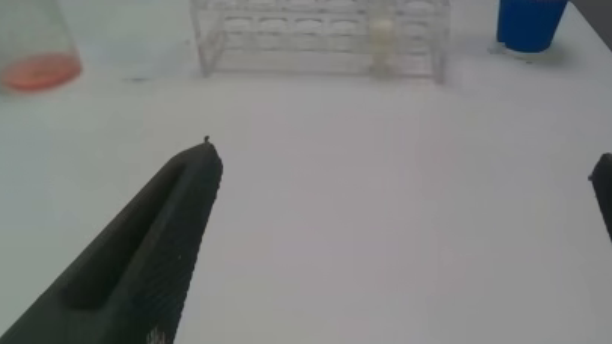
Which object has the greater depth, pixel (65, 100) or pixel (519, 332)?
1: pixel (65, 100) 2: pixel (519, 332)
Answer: 1
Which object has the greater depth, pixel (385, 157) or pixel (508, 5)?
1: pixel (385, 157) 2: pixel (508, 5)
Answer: 2
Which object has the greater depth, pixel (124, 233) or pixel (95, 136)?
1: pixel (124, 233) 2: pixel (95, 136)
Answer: 2
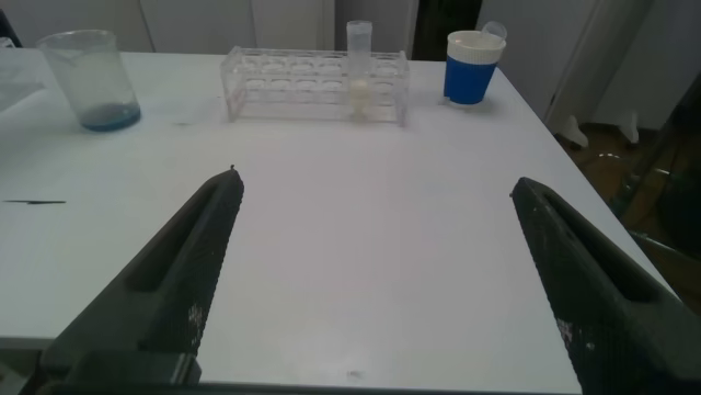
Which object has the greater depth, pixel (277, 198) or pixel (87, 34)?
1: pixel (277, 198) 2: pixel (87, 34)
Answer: 2
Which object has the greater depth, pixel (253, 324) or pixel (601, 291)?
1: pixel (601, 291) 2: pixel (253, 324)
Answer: 2
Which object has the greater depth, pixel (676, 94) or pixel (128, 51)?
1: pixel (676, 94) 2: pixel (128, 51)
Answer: 1
